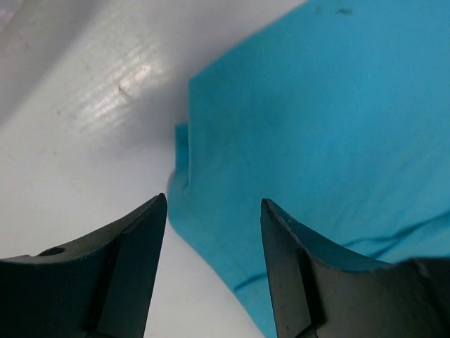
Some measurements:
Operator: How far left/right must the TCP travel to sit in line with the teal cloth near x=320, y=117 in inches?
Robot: right by 3.0 inches
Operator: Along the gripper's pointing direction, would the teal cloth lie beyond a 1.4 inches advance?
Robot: yes
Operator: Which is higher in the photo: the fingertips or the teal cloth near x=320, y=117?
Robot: the teal cloth near x=320, y=117
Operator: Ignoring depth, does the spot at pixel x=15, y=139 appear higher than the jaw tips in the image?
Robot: yes
